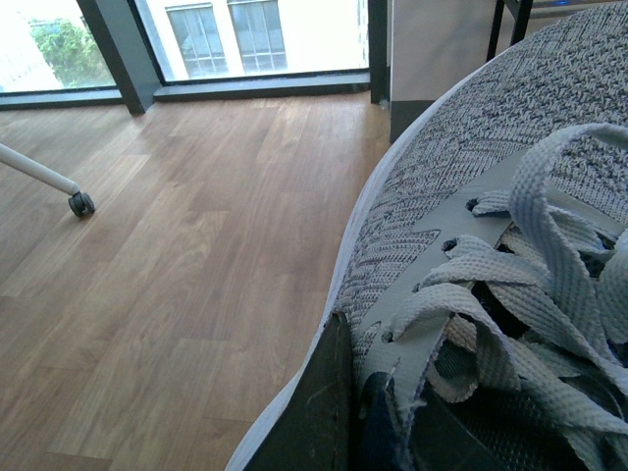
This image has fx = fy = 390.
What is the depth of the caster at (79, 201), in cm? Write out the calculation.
Actual size ≈ 5.9 cm
Opposite edges: (76, 193), (86, 214)
Size in pixels = √((86 − 76)² + (214 − 193)²) = 23 px
Distance from the camera = focal length × actual size / size in pixels = 390 × 5.9 / 23 = 100.0 cm
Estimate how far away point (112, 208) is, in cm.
101.1
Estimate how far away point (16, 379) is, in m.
0.682
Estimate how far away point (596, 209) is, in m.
0.104
